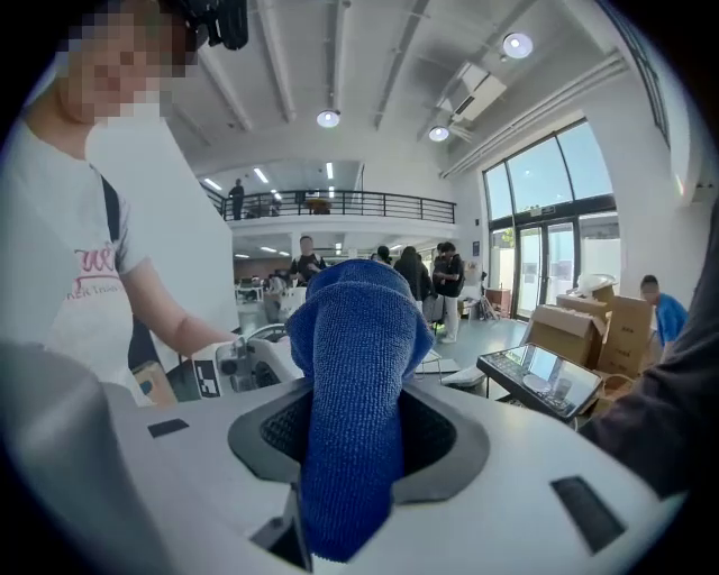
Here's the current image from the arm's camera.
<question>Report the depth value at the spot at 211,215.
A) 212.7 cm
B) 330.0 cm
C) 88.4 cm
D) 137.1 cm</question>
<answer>A</answer>
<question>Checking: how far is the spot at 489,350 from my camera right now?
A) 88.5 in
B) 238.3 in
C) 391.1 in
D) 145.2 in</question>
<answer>A</answer>
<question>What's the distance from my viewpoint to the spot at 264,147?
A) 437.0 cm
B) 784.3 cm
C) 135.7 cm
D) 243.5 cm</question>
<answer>A</answer>
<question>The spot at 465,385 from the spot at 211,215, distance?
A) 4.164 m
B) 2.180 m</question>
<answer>A</answer>
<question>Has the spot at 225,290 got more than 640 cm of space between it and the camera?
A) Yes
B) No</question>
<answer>B</answer>
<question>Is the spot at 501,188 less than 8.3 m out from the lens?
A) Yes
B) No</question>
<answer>A</answer>
